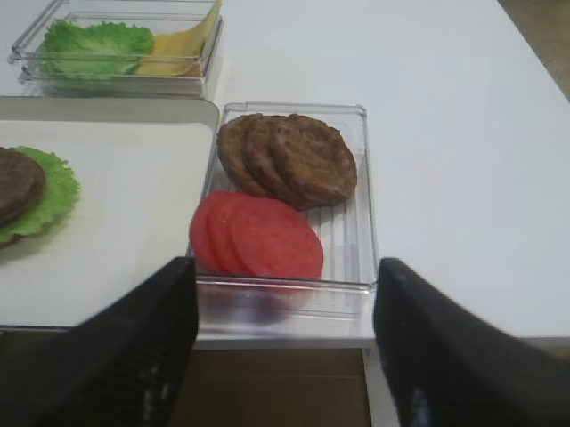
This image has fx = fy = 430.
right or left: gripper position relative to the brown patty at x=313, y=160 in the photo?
Left.

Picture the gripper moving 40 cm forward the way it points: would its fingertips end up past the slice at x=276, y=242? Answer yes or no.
Yes.

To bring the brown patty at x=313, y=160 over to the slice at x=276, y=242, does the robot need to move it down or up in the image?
Down.

